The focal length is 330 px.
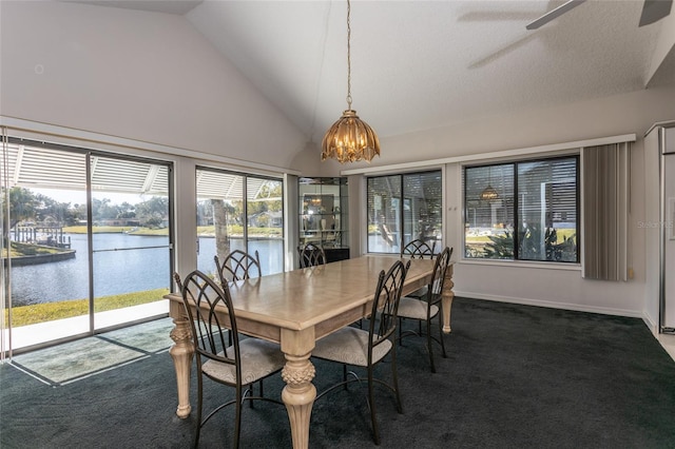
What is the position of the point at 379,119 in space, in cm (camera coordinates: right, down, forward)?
(67, -169, 529)

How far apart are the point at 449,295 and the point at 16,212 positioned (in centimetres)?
423

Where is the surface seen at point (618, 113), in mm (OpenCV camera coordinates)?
(3367, -1333, 3938)

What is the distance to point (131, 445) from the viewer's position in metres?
1.77

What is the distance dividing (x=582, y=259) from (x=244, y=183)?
485cm

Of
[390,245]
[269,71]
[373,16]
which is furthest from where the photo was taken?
[390,245]

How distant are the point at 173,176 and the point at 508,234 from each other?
15.5 feet

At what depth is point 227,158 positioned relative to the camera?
4.73m

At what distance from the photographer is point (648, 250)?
375 cm

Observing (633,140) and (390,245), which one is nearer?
(633,140)

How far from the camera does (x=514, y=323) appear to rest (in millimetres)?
3754

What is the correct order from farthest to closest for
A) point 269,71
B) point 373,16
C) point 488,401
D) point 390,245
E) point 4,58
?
point 390,245 > point 269,71 > point 373,16 > point 4,58 > point 488,401

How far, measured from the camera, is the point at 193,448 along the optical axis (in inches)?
68.0

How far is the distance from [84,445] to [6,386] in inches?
49.1

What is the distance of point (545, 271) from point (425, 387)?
3074 millimetres

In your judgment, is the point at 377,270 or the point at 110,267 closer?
the point at 377,270

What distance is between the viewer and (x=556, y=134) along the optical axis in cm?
431

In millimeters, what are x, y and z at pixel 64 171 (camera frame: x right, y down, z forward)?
(-2773, -542, 3344)

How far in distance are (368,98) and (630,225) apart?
3663mm

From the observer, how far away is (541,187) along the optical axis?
4.57m

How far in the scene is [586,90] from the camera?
3.95 m

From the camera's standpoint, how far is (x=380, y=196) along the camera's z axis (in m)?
5.99

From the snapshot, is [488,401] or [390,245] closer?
[488,401]
